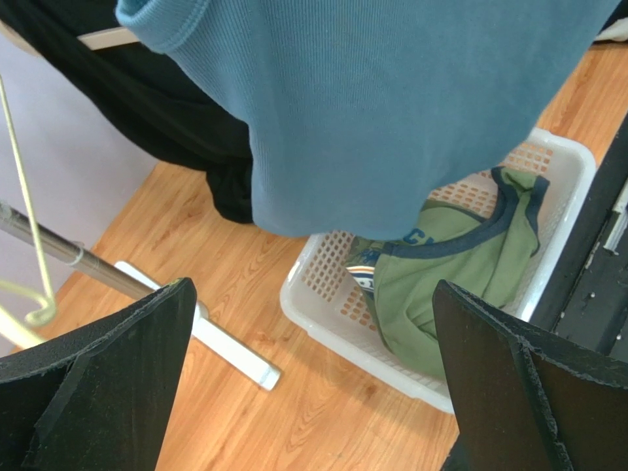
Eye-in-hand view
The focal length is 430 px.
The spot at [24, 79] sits 62 cm from the camera.
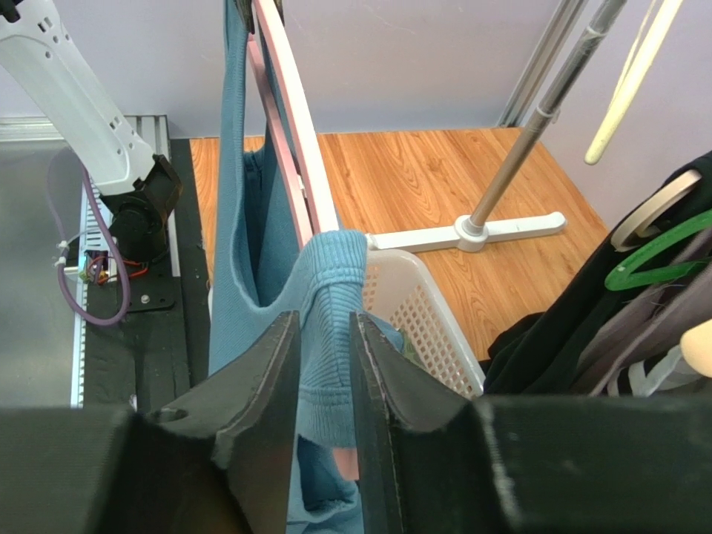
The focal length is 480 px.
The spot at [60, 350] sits 54 cm from the camera.
